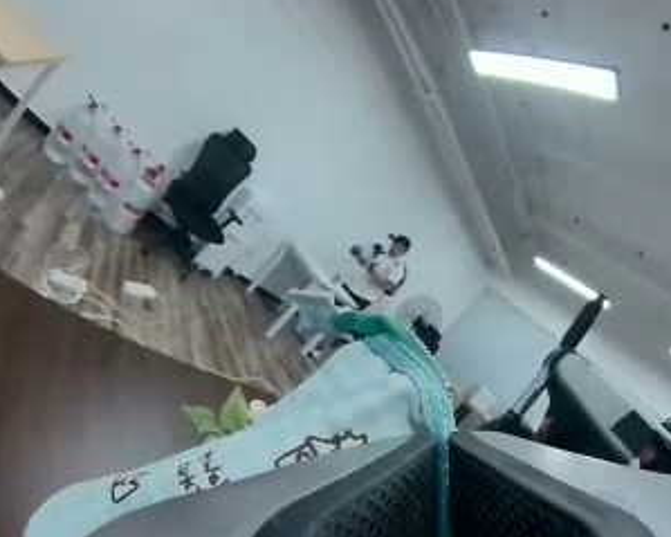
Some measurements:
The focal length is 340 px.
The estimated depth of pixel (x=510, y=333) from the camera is five hundred six centimetres.
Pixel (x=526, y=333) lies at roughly four hundred ninety centimetres from the camera.
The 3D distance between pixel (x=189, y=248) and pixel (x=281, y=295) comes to one hundred twenty-three centimetres.
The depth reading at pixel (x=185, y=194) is two hundred eighty-two centimetres.
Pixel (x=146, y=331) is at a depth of one hundred ninety-eight centimetres.
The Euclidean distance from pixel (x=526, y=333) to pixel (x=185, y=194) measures five hundred eight centimetres.
